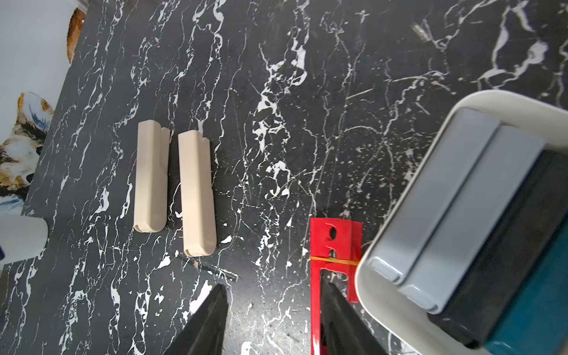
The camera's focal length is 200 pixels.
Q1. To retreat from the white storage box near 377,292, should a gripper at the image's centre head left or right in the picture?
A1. left

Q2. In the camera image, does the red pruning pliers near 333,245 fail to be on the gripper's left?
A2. yes

